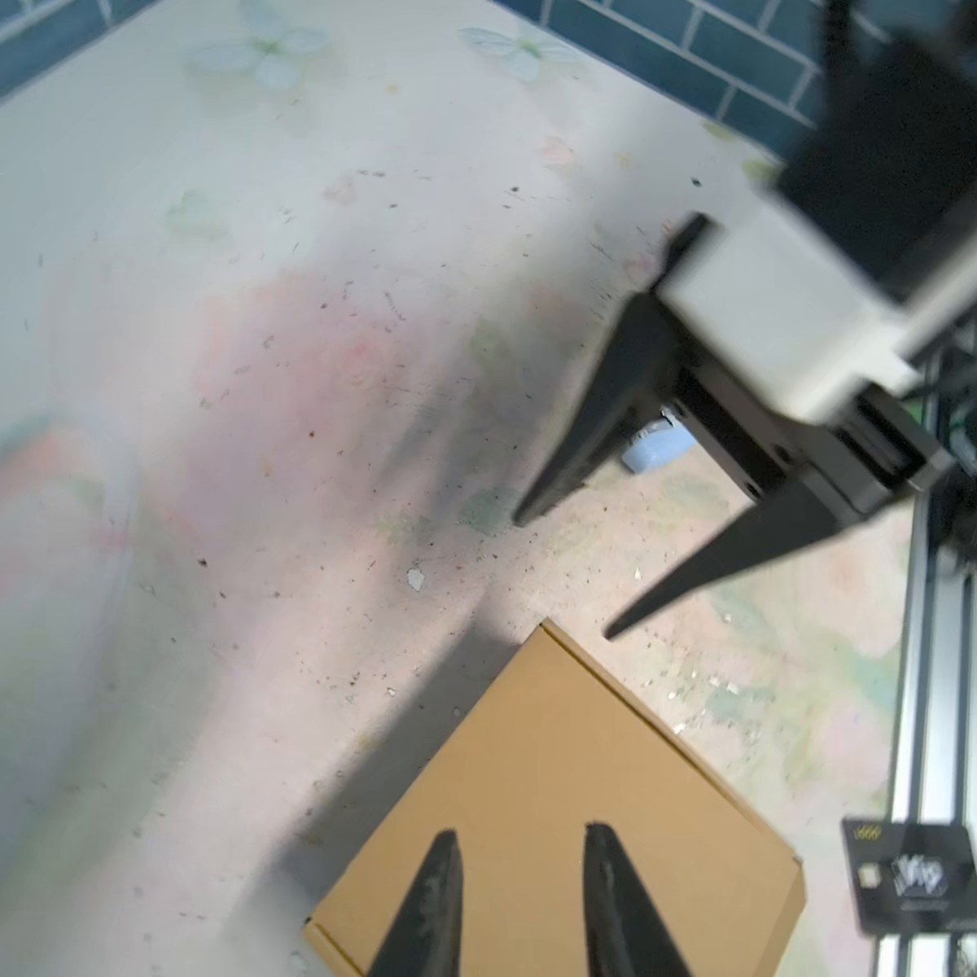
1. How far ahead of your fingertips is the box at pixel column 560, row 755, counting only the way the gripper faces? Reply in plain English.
I'd say 11.2 centimeters.
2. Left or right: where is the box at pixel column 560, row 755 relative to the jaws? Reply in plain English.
Right, I think.
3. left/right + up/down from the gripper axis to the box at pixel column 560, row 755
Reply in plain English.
Move the gripper 2.0 centimeters to the right and 10.0 centimeters down.
